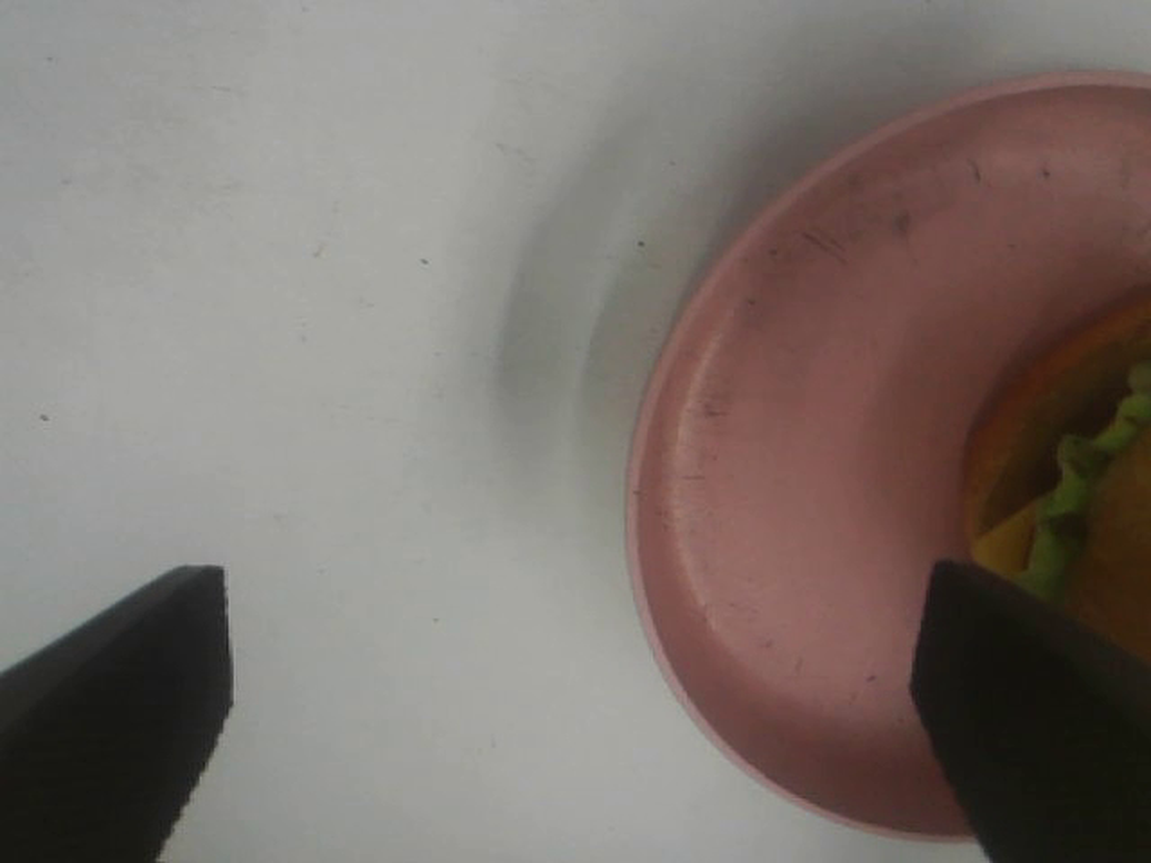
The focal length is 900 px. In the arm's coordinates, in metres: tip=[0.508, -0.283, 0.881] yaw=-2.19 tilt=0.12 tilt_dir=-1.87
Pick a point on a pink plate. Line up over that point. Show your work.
Pink plate: at (833, 360)
Where the gripper would land: (515, 369)
Gap right in the image ~ 0.085 m
Gap up in the image ~ 0.001 m
Image right, in the arm's axes = (cos(yaw), sin(yaw)) = (cos(-2.19), sin(-2.19)) = (-0.580, -0.814)
Image up, in the arm's axes = (-sin(yaw), cos(yaw)) = (0.814, -0.580)
Move = gap right * image right + gap up * image up = 0.085 * (-0.580, -0.814) + 0.001 * (0.814, -0.580) = (-0.048, -0.070) m
New position = tip + move = (0.508, -0.283) + (-0.048, -0.070) = (0.460, -0.353) m
Distance to move = sqrt((-0.048)**2 + (-0.070)**2) = 0.085 m
Lined up already (within 0.02 m)? 0.085 >= 0.02, so no
